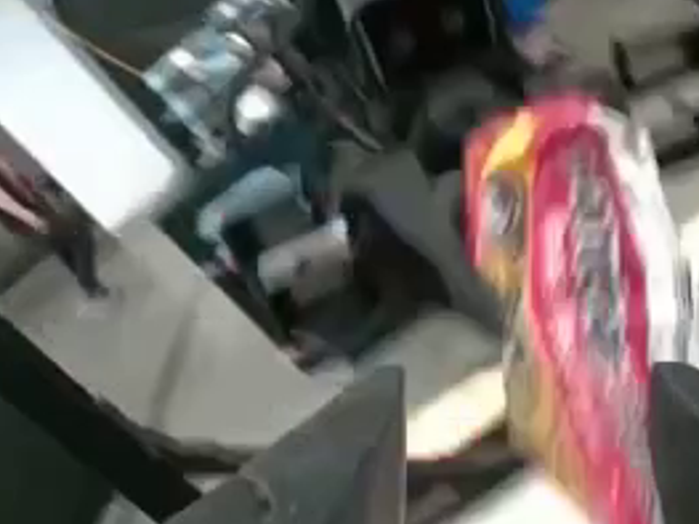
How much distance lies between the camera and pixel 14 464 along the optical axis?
3220 millimetres

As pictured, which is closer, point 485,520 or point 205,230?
point 485,520

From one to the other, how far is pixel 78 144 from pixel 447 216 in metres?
5.03

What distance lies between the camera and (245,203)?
107.11 inches

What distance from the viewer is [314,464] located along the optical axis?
0.08 meters

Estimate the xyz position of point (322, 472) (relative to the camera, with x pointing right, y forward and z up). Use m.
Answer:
(-0.002, 0.075, -0.018)

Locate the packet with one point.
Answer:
[586,341]

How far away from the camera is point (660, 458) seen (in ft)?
0.32

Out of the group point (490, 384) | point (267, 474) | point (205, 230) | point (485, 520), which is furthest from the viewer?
point (205, 230)

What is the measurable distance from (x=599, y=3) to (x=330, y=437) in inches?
170.02

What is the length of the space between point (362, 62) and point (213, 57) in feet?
8.08

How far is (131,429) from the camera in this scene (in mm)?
726

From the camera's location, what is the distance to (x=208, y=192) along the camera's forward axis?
2.76m

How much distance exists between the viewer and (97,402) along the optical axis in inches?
28.16

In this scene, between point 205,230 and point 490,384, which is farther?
point 205,230

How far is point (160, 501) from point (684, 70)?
59.0 centimetres

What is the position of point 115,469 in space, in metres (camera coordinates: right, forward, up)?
(-0.188, 0.726, -0.169)

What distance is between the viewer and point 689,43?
11.58 inches
